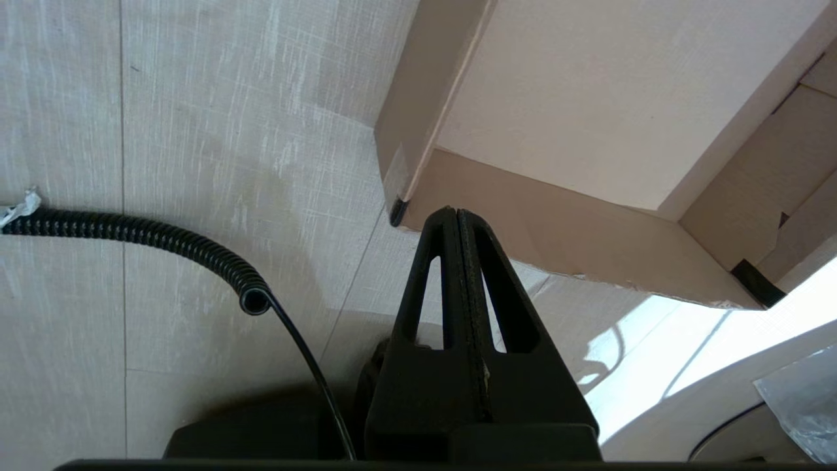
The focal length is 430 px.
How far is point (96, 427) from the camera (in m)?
0.518
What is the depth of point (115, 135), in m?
0.303
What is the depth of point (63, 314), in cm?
40.2
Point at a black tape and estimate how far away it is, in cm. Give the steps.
Position in the image: (768, 295)
Edges: (735, 266), (777, 302)
Span in pixels = √((777 − 735)² + (302 − 266)²) = 55 px
Actual span ≈ 4.1 cm
Depth = focal length × actual span / span in pixels = 430 × 4.1 / 55 = 32.1 cm
